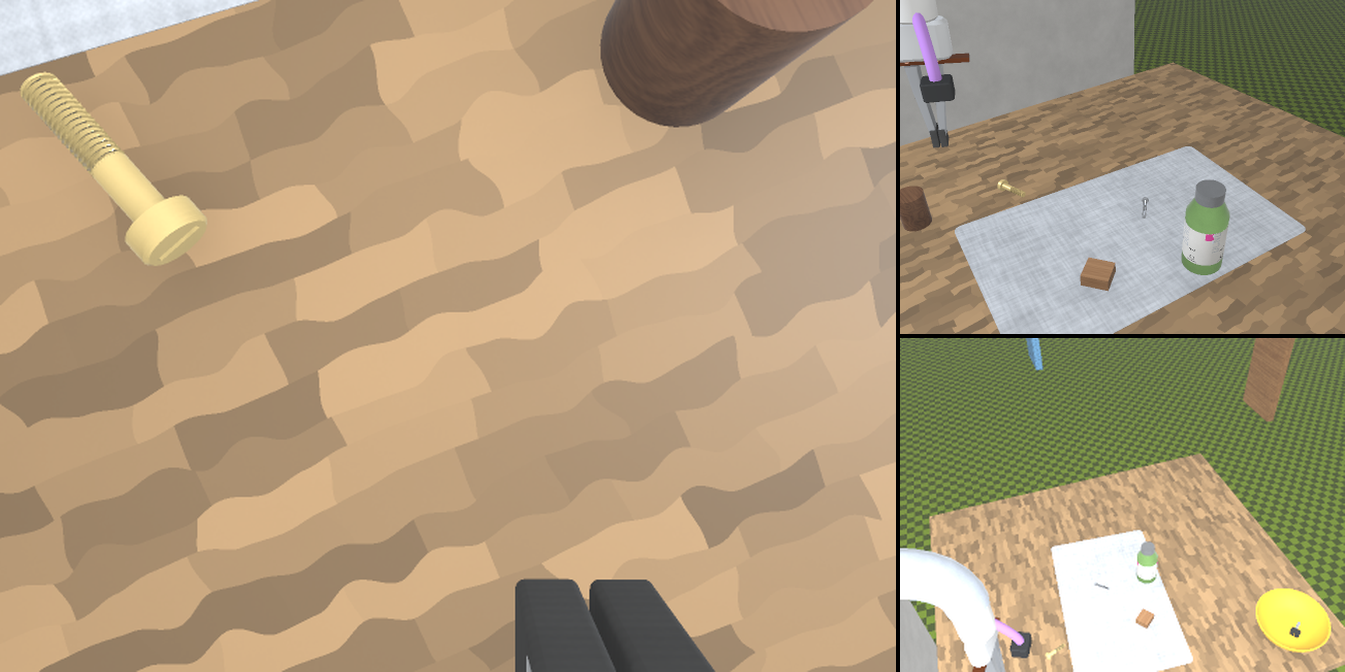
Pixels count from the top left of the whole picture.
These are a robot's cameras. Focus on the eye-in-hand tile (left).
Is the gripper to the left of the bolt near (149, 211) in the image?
no
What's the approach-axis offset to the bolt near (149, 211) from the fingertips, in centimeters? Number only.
2.9
